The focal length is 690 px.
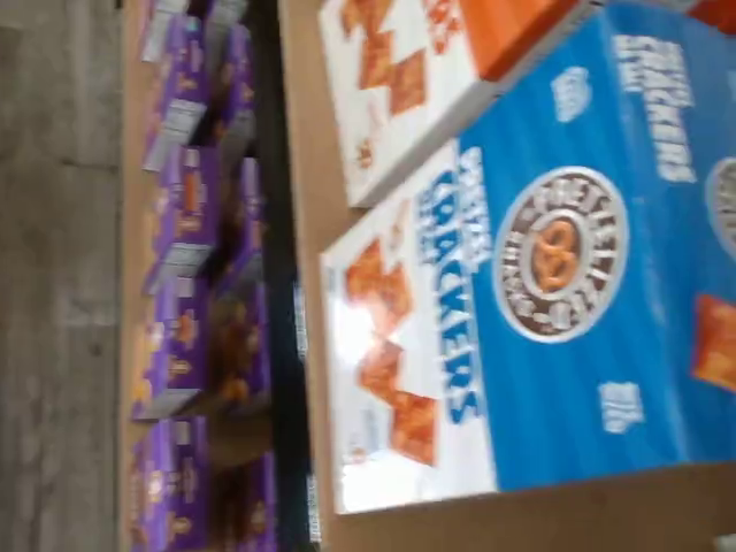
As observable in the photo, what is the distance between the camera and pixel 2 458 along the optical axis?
918 mm

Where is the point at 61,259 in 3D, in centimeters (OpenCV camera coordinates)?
(-47.2, -4.4, 104.1)

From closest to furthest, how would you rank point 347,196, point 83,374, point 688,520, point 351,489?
1. point 351,489
2. point 347,196
3. point 688,520
4. point 83,374

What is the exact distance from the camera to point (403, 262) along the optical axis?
30.8cm

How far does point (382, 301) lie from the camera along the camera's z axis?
1.053 ft

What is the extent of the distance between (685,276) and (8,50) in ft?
3.984

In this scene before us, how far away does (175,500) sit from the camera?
29.15 inches

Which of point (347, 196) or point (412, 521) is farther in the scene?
point (347, 196)

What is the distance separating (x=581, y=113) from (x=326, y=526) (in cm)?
23.0

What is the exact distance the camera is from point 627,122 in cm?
20.8

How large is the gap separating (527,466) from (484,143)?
12.1 centimetres

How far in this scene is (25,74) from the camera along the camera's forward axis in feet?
3.676

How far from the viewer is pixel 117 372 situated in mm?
1023

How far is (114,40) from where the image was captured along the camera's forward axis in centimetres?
121.6

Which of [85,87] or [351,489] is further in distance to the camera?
[85,87]

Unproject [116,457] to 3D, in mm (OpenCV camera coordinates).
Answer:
(-367, 237, 982)

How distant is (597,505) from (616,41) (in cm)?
30.2

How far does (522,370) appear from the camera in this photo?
0.231 m

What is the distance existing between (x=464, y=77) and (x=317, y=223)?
12.8cm

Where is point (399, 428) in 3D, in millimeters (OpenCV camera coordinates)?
(9, 60, 297)

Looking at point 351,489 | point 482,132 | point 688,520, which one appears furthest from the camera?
point 688,520

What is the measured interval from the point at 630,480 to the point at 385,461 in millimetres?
215

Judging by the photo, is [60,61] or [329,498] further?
[60,61]
